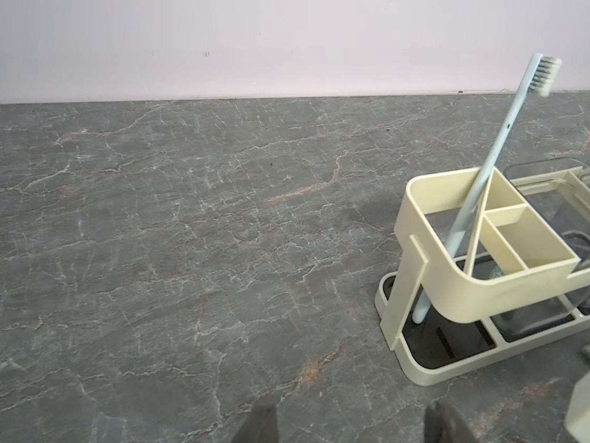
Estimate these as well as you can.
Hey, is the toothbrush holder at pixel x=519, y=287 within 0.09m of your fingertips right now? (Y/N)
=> N
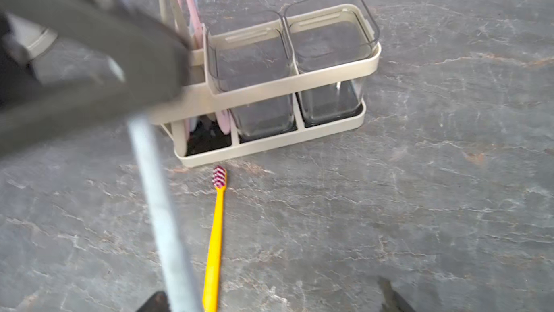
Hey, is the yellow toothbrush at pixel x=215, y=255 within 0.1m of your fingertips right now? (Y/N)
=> N
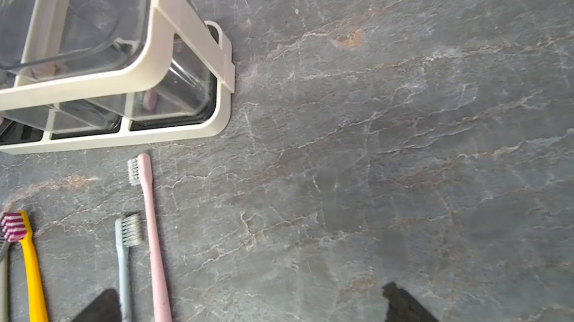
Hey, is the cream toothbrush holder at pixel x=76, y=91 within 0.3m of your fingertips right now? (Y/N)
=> Y
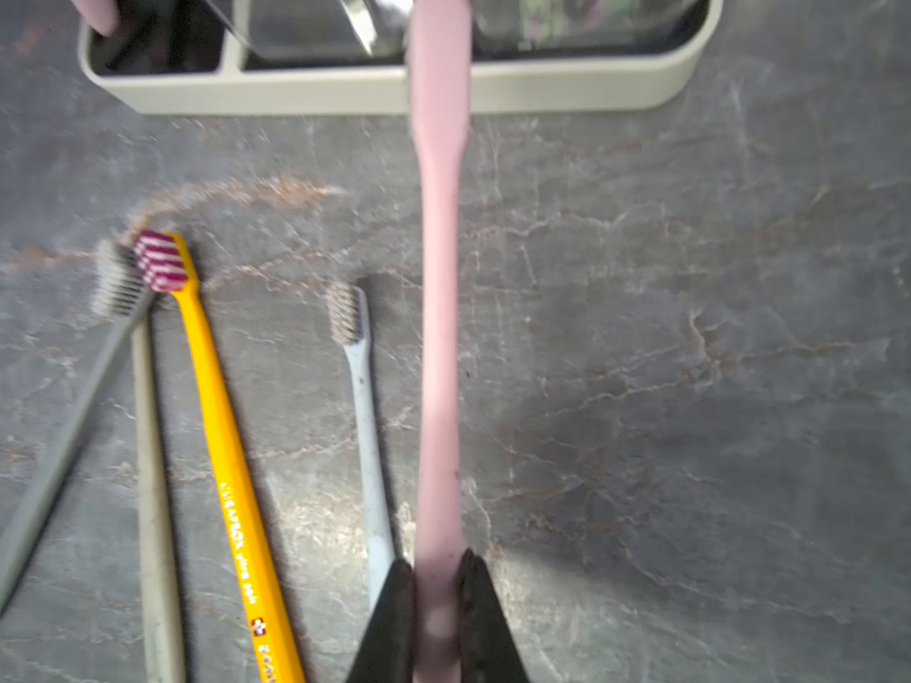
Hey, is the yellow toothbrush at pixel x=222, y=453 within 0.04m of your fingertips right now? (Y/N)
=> N
